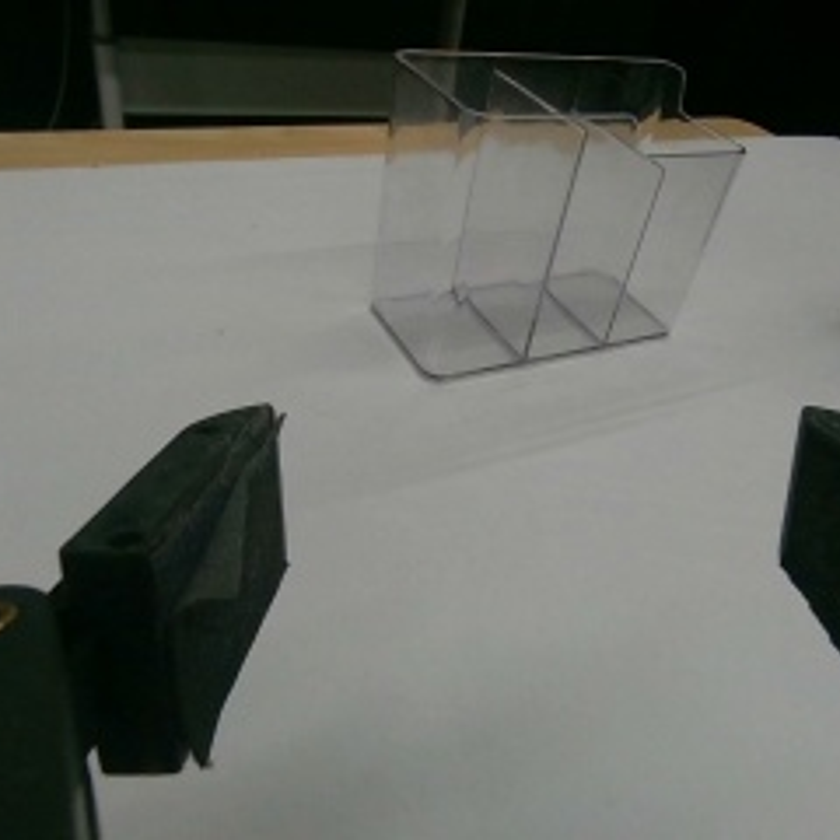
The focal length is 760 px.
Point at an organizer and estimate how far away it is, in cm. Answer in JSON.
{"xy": [558, 176], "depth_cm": 25.2}
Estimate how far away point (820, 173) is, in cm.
57.6
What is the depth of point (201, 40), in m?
1.539
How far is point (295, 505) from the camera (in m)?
0.231
